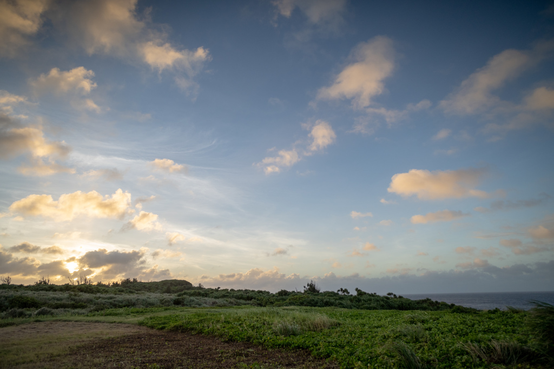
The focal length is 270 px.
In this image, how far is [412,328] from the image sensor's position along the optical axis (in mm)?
8977

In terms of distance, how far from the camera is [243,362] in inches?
314

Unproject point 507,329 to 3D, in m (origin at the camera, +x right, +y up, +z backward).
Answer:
(7.31, -4.62, -8.58)

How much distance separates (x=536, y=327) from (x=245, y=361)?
7.22m

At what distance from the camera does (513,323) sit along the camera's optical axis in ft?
31.6

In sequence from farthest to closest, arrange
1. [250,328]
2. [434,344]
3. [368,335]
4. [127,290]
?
1. [127,290]
2. [250,328]
3. [368,335]
4. [434,344]

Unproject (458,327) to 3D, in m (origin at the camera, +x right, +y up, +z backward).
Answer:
(6.17, -4.87, -9.19)

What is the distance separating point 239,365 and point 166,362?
2355 millimetres

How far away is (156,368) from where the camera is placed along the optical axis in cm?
750

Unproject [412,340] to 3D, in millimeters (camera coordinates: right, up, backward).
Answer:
(4133, -4752, -8242)

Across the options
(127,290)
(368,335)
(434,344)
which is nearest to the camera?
(434,344)

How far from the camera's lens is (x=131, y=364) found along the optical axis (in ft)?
26.0

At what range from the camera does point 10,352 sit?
344 inches

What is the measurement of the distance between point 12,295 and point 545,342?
31.2 metres

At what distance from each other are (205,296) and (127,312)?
16330mm

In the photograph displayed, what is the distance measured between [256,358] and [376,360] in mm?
3571

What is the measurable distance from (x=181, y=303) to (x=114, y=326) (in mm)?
13839

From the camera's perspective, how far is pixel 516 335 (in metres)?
7.47

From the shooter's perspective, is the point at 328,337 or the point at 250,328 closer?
the point at 328,337

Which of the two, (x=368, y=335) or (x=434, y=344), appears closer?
(x=434, y=344)

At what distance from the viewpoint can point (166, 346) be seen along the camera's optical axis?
34.4 ft

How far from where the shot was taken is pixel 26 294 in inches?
915
